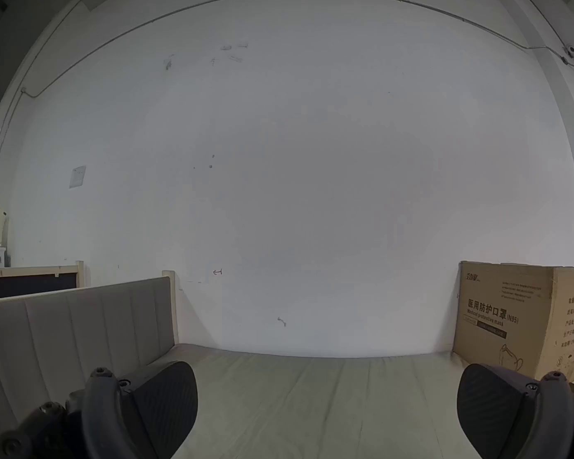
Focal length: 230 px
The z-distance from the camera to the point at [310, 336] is 105 centimetres.
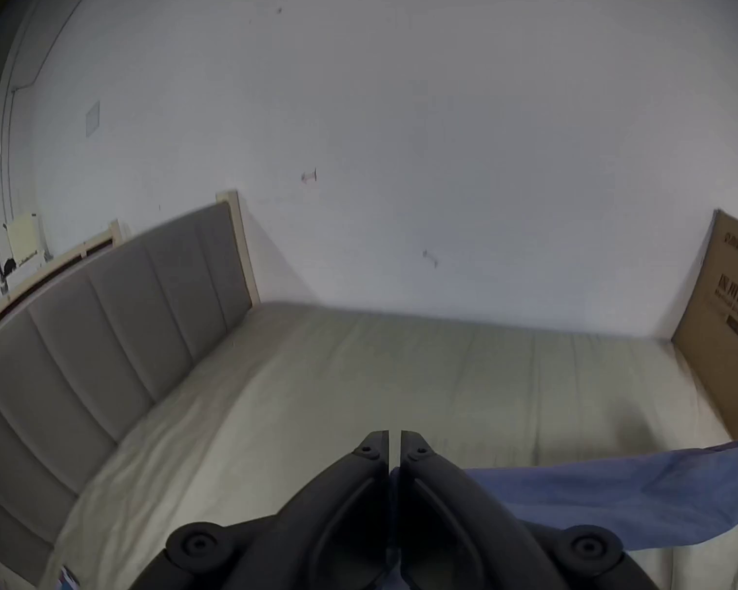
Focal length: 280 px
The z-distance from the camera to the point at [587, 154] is 48 centimetres.
